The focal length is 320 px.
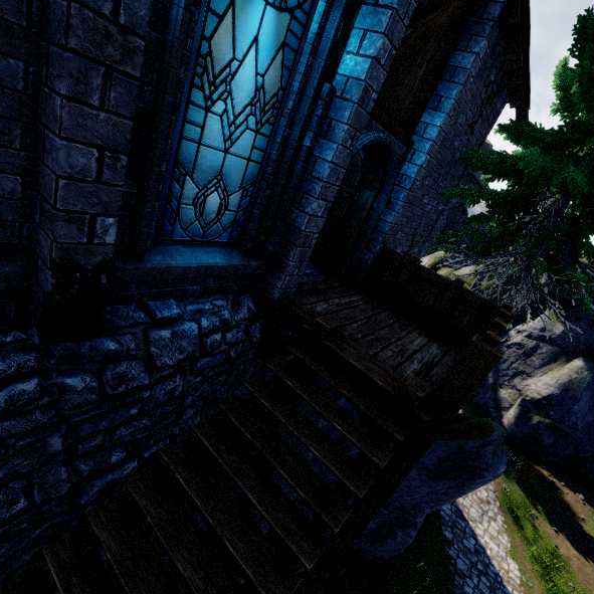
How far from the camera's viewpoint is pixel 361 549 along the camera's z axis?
9322 mm

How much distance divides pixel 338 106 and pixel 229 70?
5.07 ft

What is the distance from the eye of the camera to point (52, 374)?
9.40 ft

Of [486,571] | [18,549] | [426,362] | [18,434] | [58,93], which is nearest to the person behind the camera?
[58,93]

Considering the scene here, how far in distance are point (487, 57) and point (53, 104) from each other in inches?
340

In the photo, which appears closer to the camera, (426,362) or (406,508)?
(426,362)

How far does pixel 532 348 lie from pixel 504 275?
56.9ft

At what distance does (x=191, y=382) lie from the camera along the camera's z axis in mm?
4203

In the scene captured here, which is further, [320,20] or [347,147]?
[347,147]

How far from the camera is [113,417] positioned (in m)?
3.36

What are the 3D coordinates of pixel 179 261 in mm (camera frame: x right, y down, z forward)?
(-1336, -394, 3669)

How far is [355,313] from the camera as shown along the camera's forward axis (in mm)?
6054

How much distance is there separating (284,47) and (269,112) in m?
0.61

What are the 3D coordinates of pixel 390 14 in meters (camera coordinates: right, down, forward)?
(1.05, -3.16, 3.70)

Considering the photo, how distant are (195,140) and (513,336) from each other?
84.4ft

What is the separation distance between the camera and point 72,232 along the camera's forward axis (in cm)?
241

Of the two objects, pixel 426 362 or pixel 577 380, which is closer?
pixel 426 362

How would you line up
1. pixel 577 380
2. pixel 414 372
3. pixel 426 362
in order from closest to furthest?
pixel 414 372, pixel 426 362, pixel 577 380

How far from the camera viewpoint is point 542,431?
18.8 metres

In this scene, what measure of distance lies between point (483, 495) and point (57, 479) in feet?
55.7

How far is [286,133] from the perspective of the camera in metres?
4.02

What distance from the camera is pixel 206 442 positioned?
3.45m

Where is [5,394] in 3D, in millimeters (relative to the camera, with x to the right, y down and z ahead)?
(-2350, 790, 2577)
